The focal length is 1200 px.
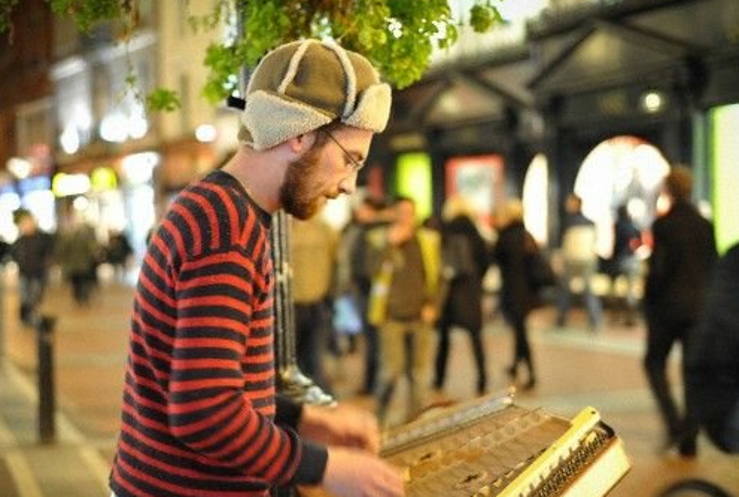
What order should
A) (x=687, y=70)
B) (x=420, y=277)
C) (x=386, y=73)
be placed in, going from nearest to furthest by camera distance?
1. (x=386, y=73)
2. (x=420, y=277)
3. (x=687, y=70)

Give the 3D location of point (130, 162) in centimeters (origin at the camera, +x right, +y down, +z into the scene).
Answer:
(-875, -313, 4400)

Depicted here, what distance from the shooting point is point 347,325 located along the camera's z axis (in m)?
13.7

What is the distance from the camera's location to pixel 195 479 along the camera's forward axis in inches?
94.8

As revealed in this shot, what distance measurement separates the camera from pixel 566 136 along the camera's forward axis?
2064cm

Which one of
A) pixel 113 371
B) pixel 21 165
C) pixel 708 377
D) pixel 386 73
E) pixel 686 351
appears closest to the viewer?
pixel 708 377

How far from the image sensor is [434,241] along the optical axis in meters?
11.1

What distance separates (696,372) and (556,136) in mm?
16467

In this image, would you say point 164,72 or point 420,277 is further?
point 164,72

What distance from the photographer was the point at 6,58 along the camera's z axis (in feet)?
191

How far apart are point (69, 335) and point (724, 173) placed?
10.2 meters

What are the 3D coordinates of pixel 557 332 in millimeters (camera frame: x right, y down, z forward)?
(2717, 1214, 17387)

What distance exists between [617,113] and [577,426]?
1686 cm

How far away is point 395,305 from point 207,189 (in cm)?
799

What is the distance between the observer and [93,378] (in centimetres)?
1352

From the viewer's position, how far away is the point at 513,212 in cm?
1226

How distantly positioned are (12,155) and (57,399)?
172 ft

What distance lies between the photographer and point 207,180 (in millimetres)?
2393

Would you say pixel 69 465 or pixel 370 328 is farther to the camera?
pixel 370 328

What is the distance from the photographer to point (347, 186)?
2534 mm

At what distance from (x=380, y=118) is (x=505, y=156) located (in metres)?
20.0

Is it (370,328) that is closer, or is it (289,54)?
(289,54)

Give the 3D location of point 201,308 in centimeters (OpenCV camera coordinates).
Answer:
(-31, 11, 223)
